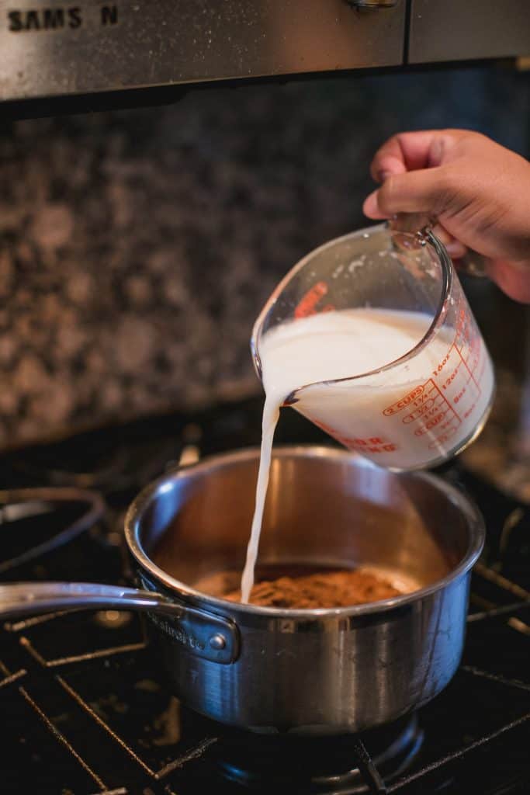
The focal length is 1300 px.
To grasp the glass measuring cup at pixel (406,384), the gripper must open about 12 centimetres.
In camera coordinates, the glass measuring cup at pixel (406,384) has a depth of 58 centimetres.
